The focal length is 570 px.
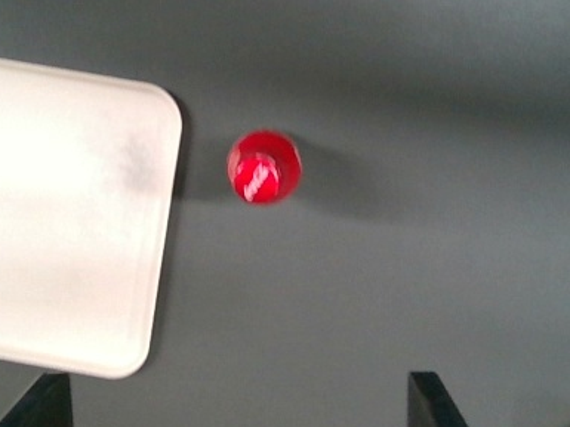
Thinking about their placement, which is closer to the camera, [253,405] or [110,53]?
[110,53]

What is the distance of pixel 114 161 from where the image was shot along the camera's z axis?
0.497 m

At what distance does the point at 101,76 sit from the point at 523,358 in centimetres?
45.7

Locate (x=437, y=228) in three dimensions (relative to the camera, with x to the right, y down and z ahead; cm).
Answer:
(13.5, 1.3, 51.2)

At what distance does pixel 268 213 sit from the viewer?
1.664 feet

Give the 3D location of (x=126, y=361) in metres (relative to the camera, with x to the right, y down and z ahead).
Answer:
(-0.146, 0.136, 0.525)

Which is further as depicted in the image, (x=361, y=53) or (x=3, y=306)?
(x=3, y=306)

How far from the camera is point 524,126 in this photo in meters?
0.498

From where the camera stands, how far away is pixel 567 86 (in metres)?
0.493

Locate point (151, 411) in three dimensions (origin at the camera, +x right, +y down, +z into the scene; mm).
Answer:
(-124, 185, 536)

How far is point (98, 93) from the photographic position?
1.598 feet

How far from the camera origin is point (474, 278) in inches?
20.46

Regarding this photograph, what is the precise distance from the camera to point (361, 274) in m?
0.518

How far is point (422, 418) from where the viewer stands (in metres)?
0.124

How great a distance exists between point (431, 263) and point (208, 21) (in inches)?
11.41

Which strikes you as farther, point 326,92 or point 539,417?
point 539,417

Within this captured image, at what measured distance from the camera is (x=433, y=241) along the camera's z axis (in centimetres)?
51.4

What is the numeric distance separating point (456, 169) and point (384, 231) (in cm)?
8.4

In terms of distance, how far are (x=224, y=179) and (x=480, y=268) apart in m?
0.242

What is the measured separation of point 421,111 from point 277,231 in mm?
163

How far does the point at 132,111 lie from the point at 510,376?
1.370 feet
